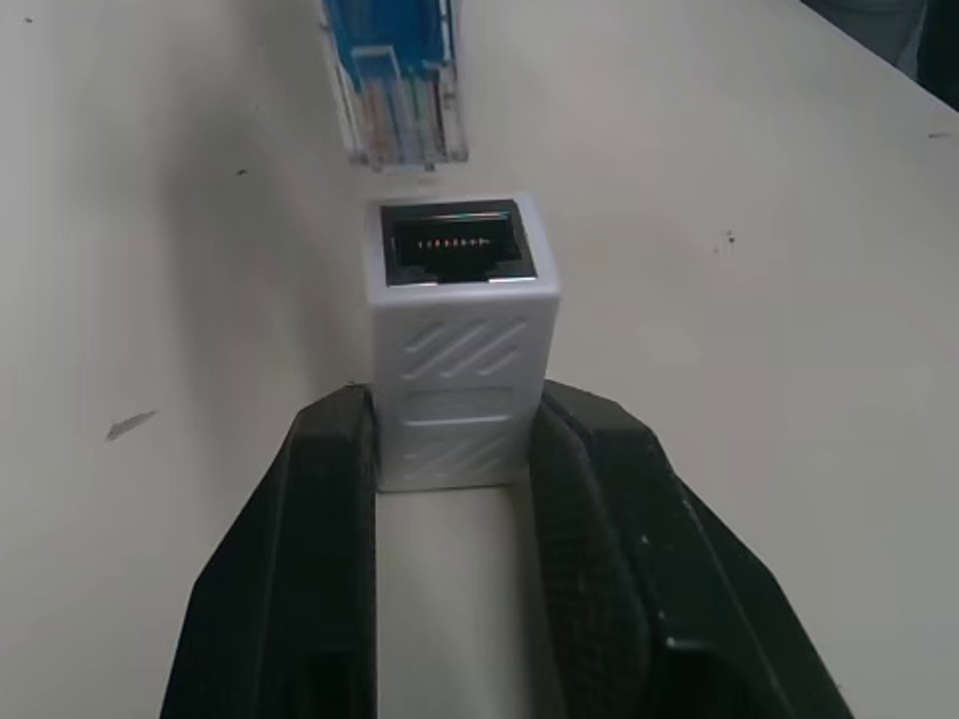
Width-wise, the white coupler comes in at 0.020 m.
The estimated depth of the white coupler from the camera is 0.087 m.
